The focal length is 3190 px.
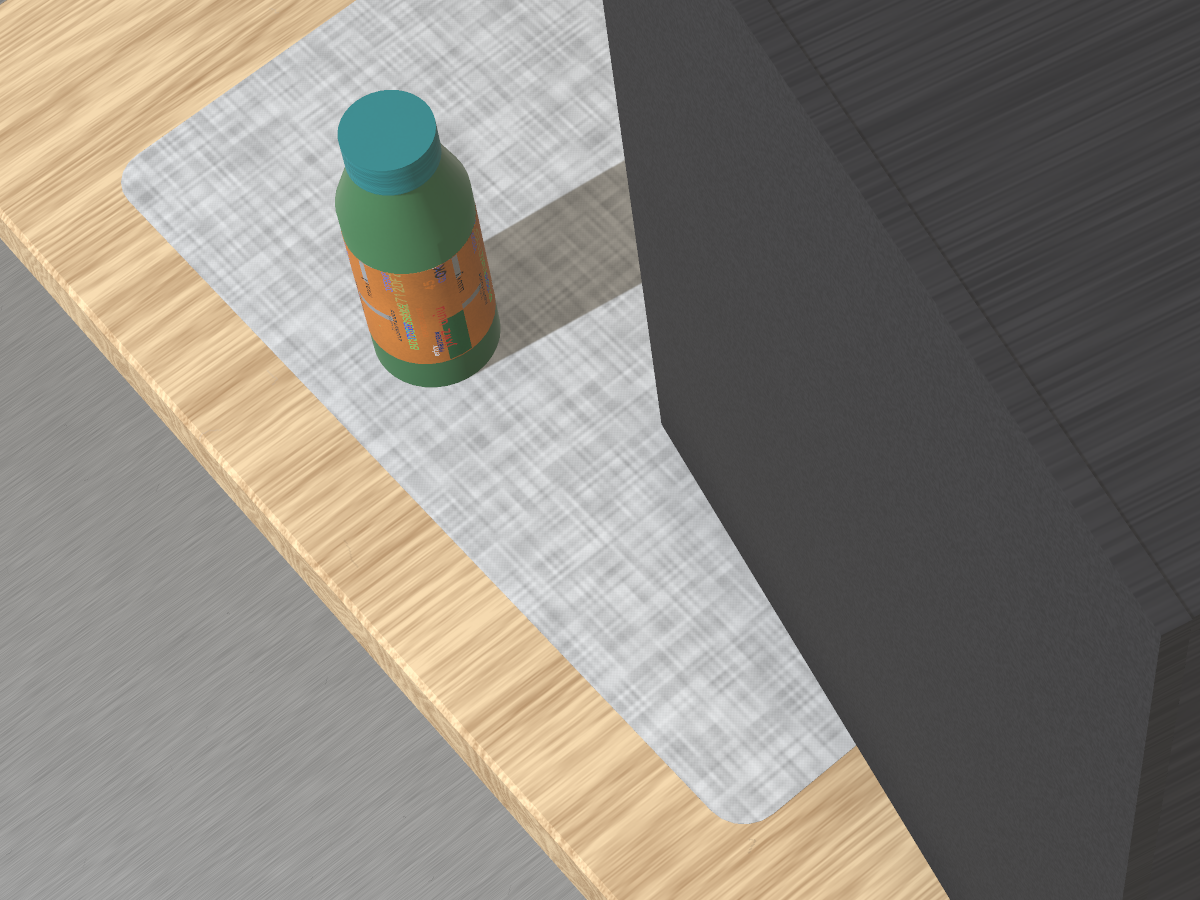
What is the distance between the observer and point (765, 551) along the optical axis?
97.0 cm

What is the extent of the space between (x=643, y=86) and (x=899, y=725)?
198 mm

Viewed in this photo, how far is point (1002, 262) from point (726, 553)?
33.8 cm

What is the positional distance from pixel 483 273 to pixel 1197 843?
286mm

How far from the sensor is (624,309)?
1.059 metres

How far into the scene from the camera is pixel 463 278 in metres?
1.006

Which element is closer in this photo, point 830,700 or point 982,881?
point 982,881

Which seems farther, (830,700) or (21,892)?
(21,892)

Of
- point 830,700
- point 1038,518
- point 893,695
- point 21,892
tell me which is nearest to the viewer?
point 1038,518

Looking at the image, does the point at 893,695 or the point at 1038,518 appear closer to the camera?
the point at 1038,518

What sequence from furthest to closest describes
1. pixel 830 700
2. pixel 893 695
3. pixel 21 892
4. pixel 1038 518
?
pixel 21 892
pixel 830 700
pixel 893 695
pixel 1038 518

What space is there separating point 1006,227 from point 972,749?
19.2 cm

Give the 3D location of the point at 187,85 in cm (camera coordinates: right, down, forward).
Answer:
(-14.5, -12.8, 112.1)

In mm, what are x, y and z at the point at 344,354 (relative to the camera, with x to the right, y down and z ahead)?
(-85, -32, 1060)

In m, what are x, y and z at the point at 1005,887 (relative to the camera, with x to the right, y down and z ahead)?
(0.111, 0.119, 0.869)

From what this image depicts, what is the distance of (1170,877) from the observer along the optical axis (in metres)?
0.936

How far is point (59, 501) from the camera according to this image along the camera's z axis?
6.919 feet

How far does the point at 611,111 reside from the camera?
3.607 ft

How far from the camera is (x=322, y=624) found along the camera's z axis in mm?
2046

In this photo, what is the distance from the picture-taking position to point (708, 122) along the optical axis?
0.795 meters

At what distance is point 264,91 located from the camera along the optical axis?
1.117 m

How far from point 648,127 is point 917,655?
0.159m

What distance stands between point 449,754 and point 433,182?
3.472ft
